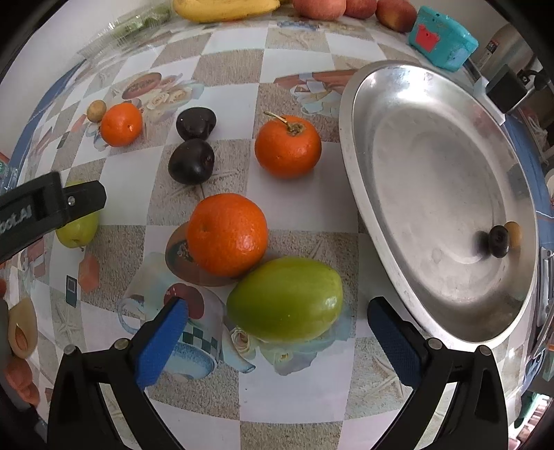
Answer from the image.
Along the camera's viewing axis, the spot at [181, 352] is 0.11 m out.
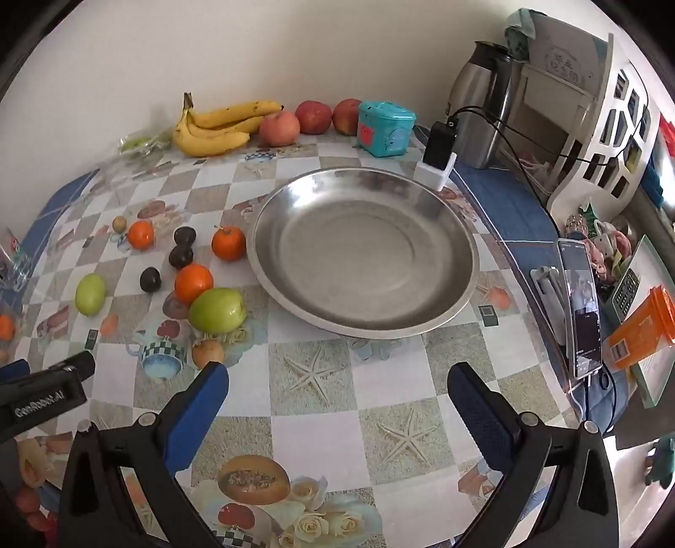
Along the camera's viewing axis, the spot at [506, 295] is 0.25 m out.
